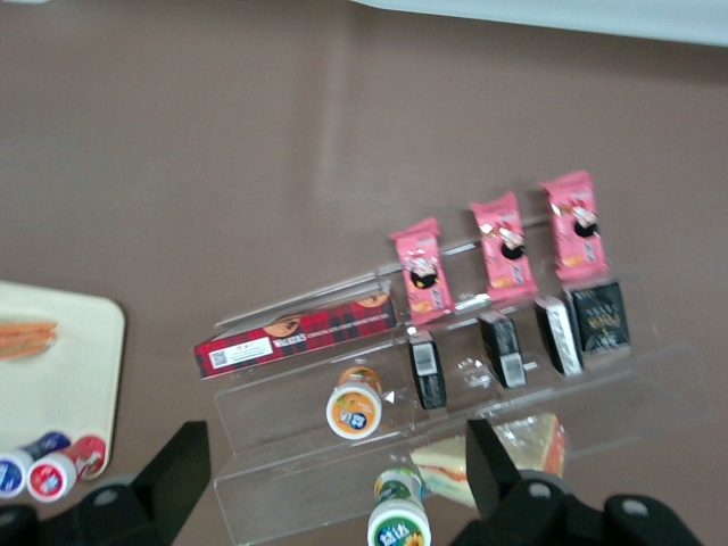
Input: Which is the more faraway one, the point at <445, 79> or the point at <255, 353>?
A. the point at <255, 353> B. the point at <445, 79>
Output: B
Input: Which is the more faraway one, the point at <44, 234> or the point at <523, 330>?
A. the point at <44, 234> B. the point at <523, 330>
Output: A
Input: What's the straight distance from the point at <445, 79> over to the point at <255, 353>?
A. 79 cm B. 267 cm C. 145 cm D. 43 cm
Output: D
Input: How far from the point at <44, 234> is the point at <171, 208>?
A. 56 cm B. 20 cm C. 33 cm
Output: B
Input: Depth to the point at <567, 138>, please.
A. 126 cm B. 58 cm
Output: B
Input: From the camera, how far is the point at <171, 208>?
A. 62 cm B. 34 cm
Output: A
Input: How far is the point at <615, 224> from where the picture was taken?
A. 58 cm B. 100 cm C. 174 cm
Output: A
